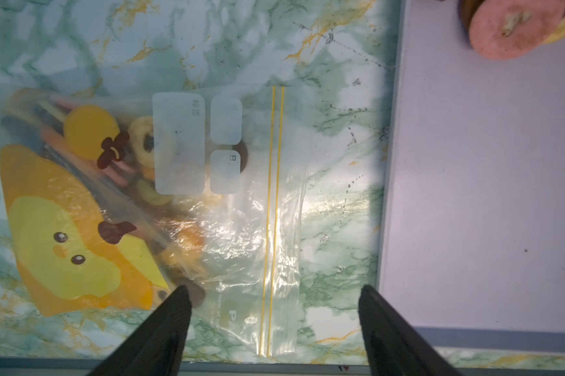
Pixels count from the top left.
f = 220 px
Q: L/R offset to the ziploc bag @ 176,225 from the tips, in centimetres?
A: Left by 7.3 cm
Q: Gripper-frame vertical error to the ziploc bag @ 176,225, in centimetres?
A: Down by 2.2 cm
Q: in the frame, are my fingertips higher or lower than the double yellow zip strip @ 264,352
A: Higher
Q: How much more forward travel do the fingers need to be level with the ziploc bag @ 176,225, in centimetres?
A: 7.2 cm
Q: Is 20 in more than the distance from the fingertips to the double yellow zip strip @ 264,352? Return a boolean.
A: True
